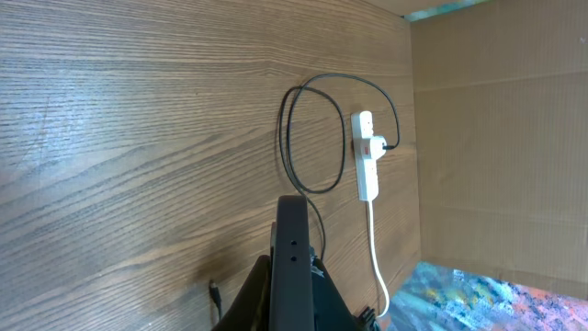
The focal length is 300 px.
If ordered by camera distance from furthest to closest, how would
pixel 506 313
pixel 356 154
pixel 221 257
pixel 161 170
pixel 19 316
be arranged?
pixel 506 313 → pixel 356 154 → pixel 221 257 → pixel 161 170 → pixel 19 316

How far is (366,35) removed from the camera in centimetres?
72.3

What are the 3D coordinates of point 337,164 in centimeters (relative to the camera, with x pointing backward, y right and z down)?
(-63.9, 9.1, -0.4)

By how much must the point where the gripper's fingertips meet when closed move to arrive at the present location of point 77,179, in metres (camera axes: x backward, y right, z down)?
(-0.195, -0.213, -0.020)

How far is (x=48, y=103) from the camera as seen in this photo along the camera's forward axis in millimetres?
272

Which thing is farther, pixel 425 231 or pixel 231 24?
pixel 425 231

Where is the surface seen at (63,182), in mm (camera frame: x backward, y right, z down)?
(-282, -220, 16)

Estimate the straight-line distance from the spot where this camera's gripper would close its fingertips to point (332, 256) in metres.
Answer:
0.562

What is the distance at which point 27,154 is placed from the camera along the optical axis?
0.859 feet

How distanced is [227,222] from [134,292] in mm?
140

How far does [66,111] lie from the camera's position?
0.928 feet

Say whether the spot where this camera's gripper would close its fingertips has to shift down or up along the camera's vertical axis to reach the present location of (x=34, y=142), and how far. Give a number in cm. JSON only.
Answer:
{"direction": "up", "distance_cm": 5.4}

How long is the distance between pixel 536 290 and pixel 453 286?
23.0 cm

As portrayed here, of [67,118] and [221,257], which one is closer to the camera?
[67,118]

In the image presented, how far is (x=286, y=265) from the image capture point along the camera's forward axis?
7.2 cm

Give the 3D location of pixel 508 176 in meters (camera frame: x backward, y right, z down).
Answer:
(-0.844, 0.610, 0.029)

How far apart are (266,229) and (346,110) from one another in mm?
327

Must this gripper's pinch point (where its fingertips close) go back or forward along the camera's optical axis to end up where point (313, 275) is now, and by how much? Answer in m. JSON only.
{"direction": "back", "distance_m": 0.017}

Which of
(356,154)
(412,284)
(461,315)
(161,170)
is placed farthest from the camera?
(412,284)

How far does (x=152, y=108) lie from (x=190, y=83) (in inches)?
2.41

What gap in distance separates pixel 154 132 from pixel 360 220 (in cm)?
52.0

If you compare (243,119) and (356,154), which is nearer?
(243,119)

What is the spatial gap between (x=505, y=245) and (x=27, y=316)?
3.515ft

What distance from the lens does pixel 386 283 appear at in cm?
84.4

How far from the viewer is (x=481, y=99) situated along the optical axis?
848 millimetres

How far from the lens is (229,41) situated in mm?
422

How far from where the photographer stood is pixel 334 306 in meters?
0.062
